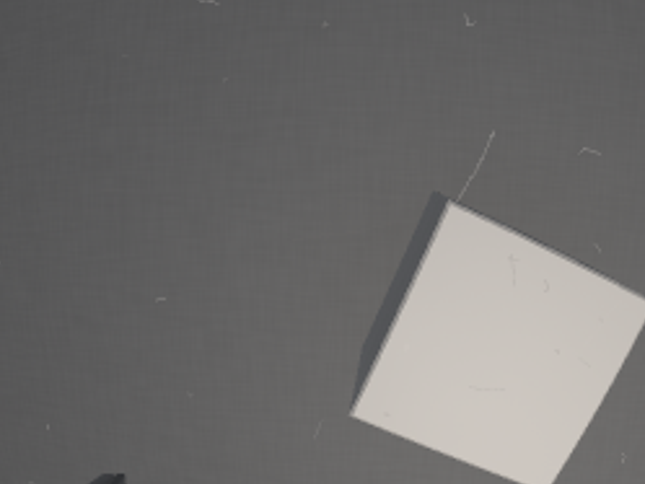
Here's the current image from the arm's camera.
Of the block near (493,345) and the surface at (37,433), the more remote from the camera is the surface at (37,433).
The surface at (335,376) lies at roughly 6.7 inches from the camera.
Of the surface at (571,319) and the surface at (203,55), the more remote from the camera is the surface at (203,55).
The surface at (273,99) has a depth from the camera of 6.4 inches.
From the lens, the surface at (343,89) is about 6.3 inches away.
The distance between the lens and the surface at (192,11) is 6.4 inches.
